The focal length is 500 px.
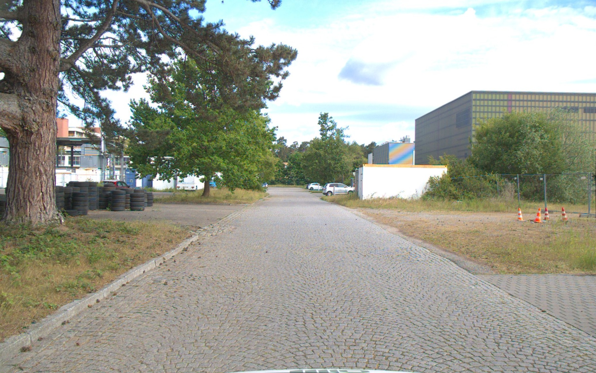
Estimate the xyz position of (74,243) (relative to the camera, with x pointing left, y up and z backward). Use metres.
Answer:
(4.31, -1.07, -9.45)

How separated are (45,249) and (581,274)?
950 centimetres

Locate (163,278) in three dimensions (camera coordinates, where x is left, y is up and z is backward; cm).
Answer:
(224, -146, -806)

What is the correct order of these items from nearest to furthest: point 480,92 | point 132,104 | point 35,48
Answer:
point 35,48, point 132,104, point 480,92

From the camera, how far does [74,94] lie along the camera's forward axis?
640 inches

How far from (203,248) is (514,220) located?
13584 millimetres

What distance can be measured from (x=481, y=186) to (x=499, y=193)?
128 cm

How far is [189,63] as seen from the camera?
1550cm

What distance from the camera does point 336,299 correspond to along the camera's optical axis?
6601 millimetres

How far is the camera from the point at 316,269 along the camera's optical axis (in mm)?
8835

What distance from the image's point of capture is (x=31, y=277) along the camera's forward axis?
6712 millimetres

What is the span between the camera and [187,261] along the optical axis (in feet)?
32.1

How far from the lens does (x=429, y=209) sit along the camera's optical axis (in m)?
28.4

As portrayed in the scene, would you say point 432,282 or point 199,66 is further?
point 199,66

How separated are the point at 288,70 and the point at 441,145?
48.0m

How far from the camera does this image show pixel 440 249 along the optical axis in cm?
1183

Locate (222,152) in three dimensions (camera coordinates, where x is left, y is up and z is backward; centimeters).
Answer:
(544, 202, -3380)

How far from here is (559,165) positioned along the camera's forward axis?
34.0 metres

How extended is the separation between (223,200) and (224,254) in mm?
25123

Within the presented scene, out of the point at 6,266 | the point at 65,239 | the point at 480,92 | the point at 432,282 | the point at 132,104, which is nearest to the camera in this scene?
the point at 6,266

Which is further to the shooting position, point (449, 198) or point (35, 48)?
point (449, 198)

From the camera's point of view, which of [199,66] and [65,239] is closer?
[65,239]

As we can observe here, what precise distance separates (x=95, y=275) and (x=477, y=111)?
4821cm
